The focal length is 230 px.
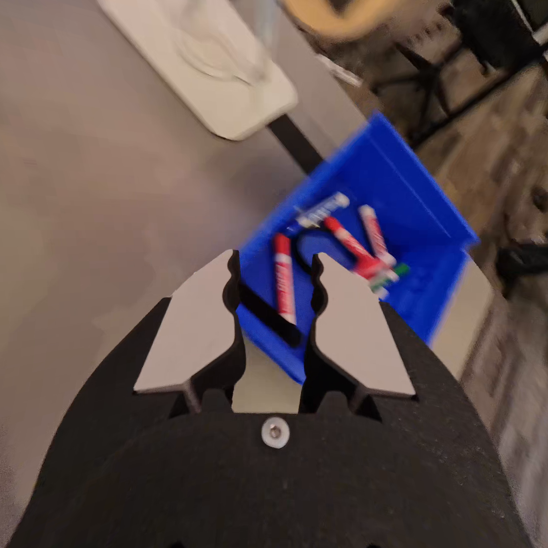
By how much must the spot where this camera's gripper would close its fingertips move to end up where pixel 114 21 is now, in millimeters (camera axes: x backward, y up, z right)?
(-138, 297, -196)

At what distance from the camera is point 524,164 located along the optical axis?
213.4 cm

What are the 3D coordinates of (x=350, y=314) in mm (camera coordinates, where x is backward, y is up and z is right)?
(-85, -15, 28)

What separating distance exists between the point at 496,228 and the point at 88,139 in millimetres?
2519

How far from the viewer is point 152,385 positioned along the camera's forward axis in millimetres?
61

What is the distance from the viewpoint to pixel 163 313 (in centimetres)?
8.3

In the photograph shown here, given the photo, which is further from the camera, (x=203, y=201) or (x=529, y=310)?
(x=529, y=310)

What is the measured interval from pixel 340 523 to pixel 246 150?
358 mm

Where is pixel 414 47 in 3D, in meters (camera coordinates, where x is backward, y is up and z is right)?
(-1.789, 1.762, 1.096)

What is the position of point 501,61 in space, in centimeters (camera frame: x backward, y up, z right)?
(-113.9, 105.1, 112.5)

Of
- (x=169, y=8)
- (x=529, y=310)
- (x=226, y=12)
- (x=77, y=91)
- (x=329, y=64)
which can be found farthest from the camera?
(x=529, y=310)

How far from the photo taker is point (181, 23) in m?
0.310

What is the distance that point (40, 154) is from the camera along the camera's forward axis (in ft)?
0.773

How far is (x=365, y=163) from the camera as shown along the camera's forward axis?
328 millimetres

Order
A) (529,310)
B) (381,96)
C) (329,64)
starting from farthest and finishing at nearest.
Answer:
(529,310)
(381,96)
(329,64)

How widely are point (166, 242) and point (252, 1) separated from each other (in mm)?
417

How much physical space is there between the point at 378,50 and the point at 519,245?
1.758 meters

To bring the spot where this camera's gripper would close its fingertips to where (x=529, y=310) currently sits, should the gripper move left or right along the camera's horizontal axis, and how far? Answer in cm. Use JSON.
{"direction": "right", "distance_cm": 200.6}

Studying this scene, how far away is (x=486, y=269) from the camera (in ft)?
5.552

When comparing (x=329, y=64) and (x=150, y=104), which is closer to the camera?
(x=150, y=104)

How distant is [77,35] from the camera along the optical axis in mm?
264

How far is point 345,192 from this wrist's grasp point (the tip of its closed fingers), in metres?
0.283

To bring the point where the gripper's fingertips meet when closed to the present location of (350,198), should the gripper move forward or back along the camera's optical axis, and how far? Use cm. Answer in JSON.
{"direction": "forward", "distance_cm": 23.1}

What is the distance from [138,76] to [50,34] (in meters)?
0.089

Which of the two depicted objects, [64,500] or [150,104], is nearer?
[64,500]

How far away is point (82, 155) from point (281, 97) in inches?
11.01

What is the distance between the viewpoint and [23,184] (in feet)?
0.745
